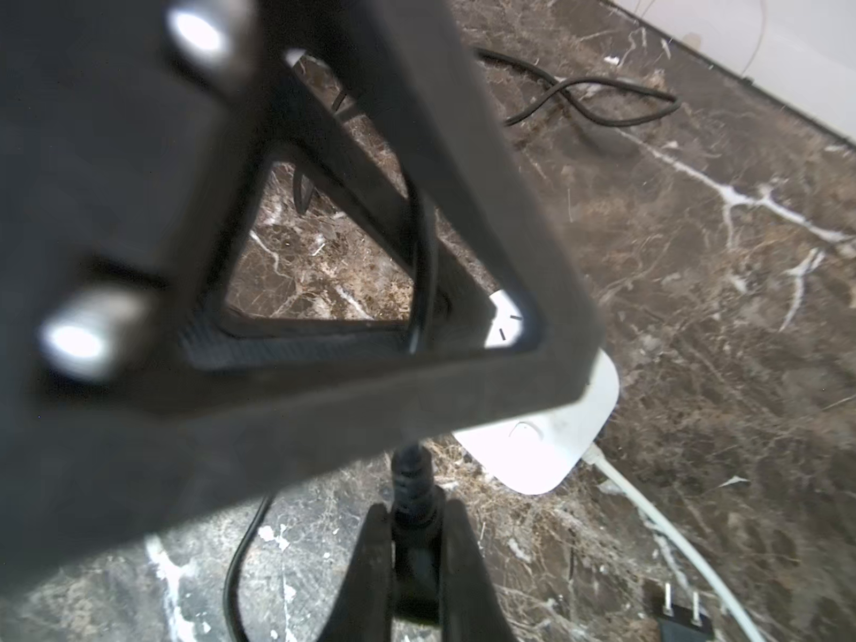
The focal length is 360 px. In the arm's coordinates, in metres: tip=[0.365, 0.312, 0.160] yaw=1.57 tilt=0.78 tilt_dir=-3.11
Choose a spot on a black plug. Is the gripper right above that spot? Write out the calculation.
Black plug: at (412, 556)
Spot straight below the gripper: (417, 524)
Offset right in the image: about -0.001 m
Offset up in the image: about -0.004 m
Image right, in the arm's axes = (cos(yaw), sin(yaw)) = (cos(1.57), sin(1.57)) = (0.001, 1.000)
Image up, in the arm's axes = (-sin(yaw), cos(yaw)) = (-1.000, 0.001)
Move = offset right * image right + offset up * image up = -0.001 * (0.001, 1.000) + (-0.004) * (-1.000, 0.001) = (0.004, -0.001) m
Target = tip + move = (0.365, 0.312) + (0.004, -0.001) = (0.369, 0.311) m
Distance to move = sqrt(0.004^2 + (-0.001)^2) = 0.004 m
Lined up (within 0.02 m)? 0.004 < 0.02, so yes
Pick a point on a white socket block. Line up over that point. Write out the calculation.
White socket block: at (543, 438)
Spot straight below the gripper: (417, 524)
Offset right in the image: about 0.070 m
Offset up in the image: about 0.022 m
Image right, in the arm's axes = (cos(yaw), sin(yaw)) = (cos(1.57), sin(1.57)) = (0.001, 1.000)
Image up, in the arm's axes = (-sin(yaw), cos(yaw)) = (-1.000, 0.001)
Move = offset right * image right + offset up * image up = 0.070 * (0.001, 1.000) + 0.022 * (-1.000, 0.001) = (-0.022, 0.070) m
Target = tip + move = (0.365, 0.312) + (-0.022, 0.070) = (0.343, 0.382) m
Distance to move = sqrt((-0.022)^2 + 0.070^2) = 0.073 m
Lined up already (within 0.02 m)? 0.073 >= 0.02, so no
